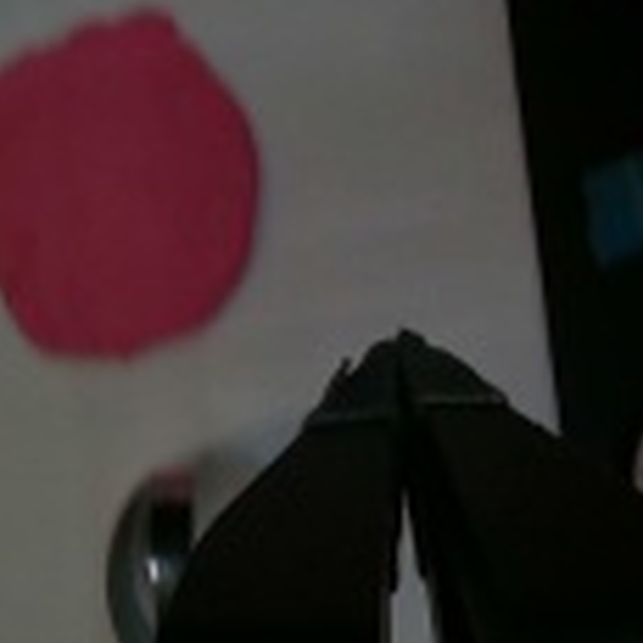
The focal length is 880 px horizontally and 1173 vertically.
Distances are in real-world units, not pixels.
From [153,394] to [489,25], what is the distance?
0.158 metres

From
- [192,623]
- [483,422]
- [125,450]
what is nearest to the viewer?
[192,623]

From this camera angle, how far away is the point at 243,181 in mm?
316

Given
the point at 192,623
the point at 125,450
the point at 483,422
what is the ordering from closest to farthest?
1. the point at 192,623
2. the point at 483,422
3. the point at 125,450

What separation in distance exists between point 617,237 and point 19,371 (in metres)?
0.216

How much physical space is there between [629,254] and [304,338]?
0.388 ft

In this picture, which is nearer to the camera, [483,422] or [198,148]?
[483,422]

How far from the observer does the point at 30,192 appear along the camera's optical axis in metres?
0.316

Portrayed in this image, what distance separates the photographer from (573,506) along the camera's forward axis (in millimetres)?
88

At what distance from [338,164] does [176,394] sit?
85 mm

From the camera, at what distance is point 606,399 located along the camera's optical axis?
0.306 metres

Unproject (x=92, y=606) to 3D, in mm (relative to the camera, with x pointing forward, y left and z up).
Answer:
(308, 79, -74)

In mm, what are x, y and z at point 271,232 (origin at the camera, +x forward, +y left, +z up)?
(316, 18, 24)

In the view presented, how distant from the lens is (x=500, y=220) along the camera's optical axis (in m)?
0.314

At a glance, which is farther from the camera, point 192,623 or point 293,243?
point 293,243

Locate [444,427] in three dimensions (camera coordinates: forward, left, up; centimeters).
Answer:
(10.8, -1.5, -1.0)

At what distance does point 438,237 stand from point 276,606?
24.5cm

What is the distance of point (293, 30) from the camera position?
1.055 feet

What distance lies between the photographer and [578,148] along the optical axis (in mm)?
315

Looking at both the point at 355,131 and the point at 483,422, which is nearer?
the point at 483,422

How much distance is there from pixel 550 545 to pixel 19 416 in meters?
0.263

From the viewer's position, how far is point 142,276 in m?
0.314

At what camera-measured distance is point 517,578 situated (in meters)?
0.079
